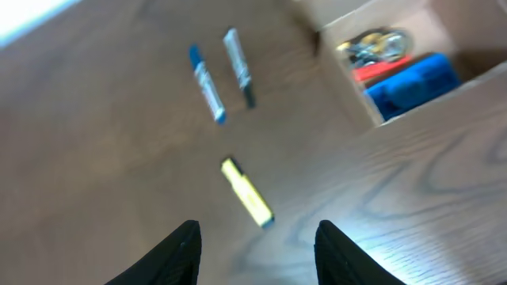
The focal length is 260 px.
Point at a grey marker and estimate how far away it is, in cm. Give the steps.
Position in the image: (238, 67)
Endpoints: (228, 30), (252, 107)
Apparent size = √((252 - 228)² + (107 - 30)²) = 81 px
Real size ≈ 14.0 cm
Depth = focal length × real size / apparent size = 260 × 14.0 / 81 = 44.9 cm
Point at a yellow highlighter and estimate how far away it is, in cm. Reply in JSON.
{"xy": [246, 192], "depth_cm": 39.4}
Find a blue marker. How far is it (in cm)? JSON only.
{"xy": [207, 83], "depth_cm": 43.0}
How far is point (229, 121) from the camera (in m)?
0.422
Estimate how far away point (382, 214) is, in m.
0.375
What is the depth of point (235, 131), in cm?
41.9
